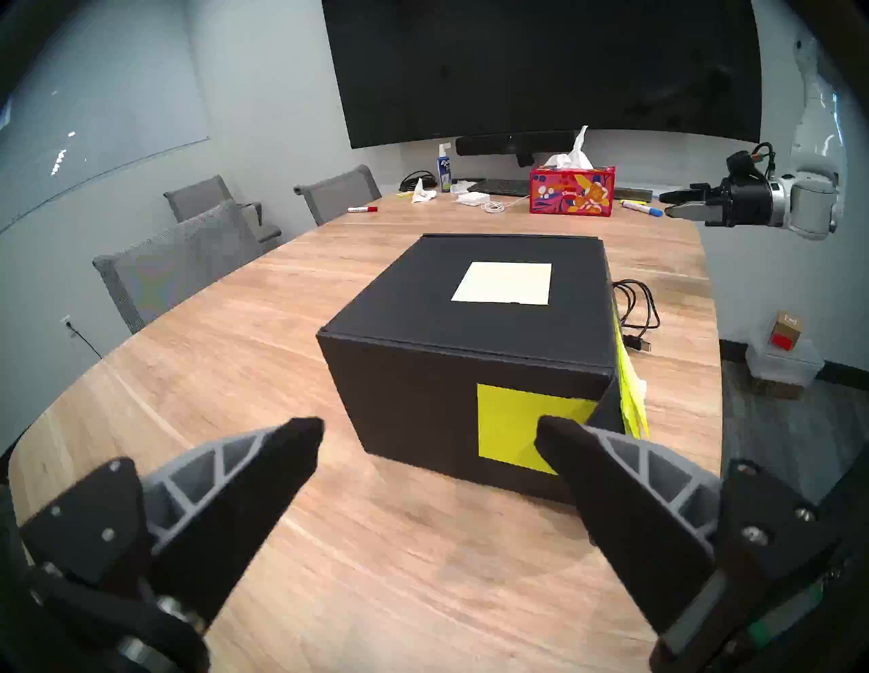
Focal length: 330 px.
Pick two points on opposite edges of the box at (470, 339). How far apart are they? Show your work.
Real size ≈ 26.6 cm
Edge pixels: (469, 481), (472, 234)
Size in pixels = √((472 − 469)² + (481 − 234)²) = 247 px
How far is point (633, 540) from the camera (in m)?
0.064
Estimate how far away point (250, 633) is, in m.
0.203
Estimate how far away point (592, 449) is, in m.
0.080
